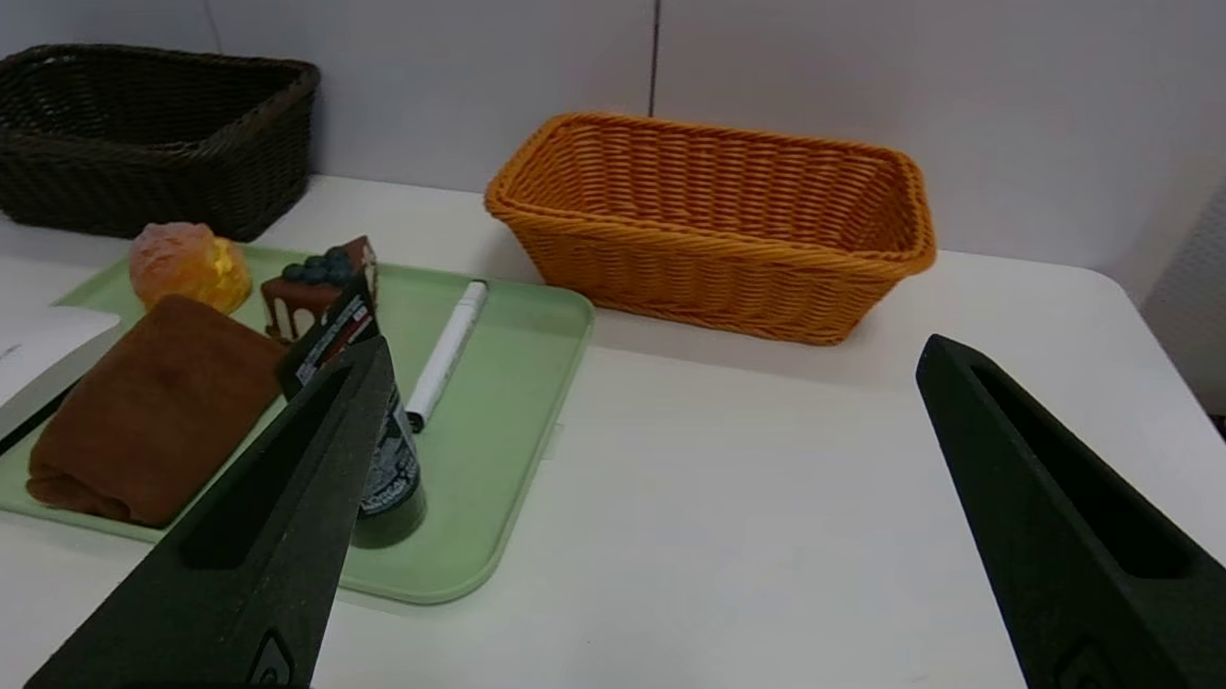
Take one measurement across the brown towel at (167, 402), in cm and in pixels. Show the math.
Actual size ~ 12.5 cm
Edge pixels: (78, 510), (234, 321)
Apparent size = sqrt((234 - 78)**2 + (510 - 321)**2) = 245 px
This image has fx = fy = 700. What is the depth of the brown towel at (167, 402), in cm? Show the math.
Depth = focal length * actual size / apparent size = 700 * 12.5 / 245 = 35.7 cm
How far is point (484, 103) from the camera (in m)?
0.610
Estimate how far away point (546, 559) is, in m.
0.345
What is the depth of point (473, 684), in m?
0.295
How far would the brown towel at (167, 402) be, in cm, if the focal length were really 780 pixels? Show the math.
Depth = focal length * actual size / apparent size = 780 * 12.5 / 245 = 39.8 cm
